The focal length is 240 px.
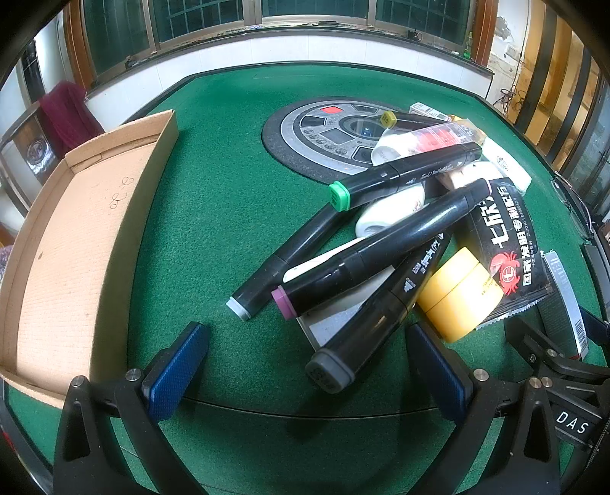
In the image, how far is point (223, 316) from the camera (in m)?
0.114

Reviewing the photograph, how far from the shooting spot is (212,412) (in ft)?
0.285

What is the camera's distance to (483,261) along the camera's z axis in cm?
10.7

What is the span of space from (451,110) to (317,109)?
264 mm

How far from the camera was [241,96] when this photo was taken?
0.290m

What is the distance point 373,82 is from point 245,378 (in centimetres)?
49.7

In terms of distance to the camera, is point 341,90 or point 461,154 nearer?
point 461,154

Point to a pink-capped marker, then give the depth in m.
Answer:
[381, 251], 0.085 m

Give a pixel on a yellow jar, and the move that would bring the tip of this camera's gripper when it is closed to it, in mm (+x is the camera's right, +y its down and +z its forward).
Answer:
[459, 293], offset (66, -20, -46)

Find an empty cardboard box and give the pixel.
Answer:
[76,236]

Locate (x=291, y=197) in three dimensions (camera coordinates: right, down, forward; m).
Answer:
(-0.010, -0.043, 0.159)

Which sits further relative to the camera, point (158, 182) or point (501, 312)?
point (158, 182)

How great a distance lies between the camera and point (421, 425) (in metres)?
0.081

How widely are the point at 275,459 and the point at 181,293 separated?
101 mm

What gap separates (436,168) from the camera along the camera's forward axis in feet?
0.367

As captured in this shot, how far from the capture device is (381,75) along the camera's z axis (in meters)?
0.390

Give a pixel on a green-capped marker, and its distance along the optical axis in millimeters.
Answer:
[403, 171], 105 millimeters

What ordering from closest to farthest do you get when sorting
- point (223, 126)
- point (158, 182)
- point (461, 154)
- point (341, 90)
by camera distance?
point (461, 154) → point (158, 182) → point (223, 126) → point (341, 90)

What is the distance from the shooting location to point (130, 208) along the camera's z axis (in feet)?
0.401

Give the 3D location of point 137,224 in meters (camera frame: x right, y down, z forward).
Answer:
(-0.119, -0.024, 0.134)

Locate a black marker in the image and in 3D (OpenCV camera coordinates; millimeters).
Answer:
(376,315), at (23, 19, 74)

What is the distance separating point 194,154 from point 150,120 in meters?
0.089

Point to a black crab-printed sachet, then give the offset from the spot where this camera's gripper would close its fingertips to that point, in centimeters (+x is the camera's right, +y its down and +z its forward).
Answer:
(503, 236), offset (12.0, -4.8, -2.7)
